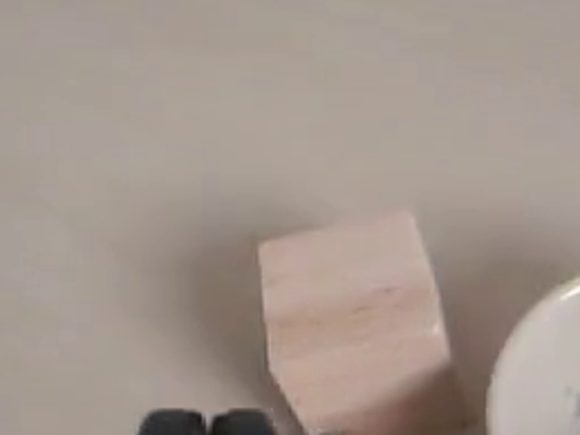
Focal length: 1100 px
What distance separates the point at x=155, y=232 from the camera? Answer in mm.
546
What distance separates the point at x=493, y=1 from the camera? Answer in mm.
590
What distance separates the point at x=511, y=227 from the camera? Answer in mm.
488
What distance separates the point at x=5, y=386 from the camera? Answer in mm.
506
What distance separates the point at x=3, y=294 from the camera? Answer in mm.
547
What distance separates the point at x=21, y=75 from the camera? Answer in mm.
669
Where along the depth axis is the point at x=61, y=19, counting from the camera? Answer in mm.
699
